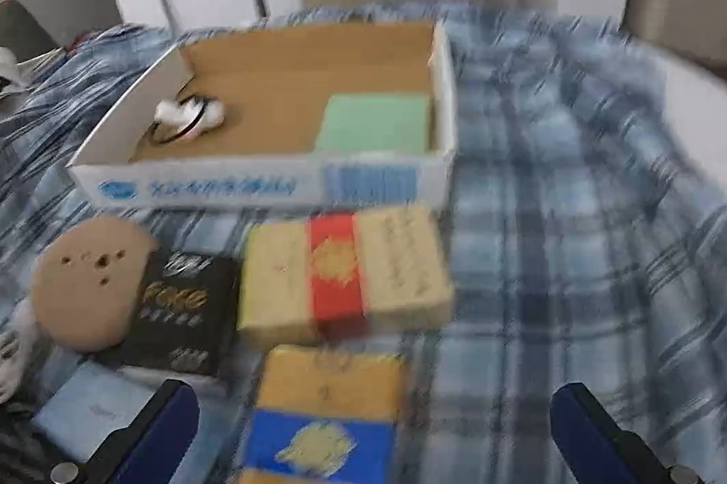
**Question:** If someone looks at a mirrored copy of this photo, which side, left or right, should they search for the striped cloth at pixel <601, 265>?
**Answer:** left

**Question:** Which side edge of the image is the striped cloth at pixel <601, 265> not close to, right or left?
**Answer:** left

